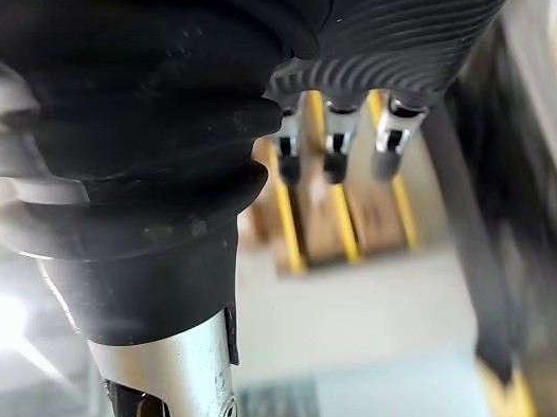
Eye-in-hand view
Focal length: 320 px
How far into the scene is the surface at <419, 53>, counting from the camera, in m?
Approximately 0.072 m
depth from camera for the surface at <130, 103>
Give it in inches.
Approximately 1.8 in
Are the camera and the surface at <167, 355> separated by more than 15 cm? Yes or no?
No
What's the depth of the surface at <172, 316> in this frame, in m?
Approximately 0.066 m
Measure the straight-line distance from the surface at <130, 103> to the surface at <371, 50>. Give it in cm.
Approximately 5.0 cm
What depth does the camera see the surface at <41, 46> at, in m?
Approximately 0.038 m
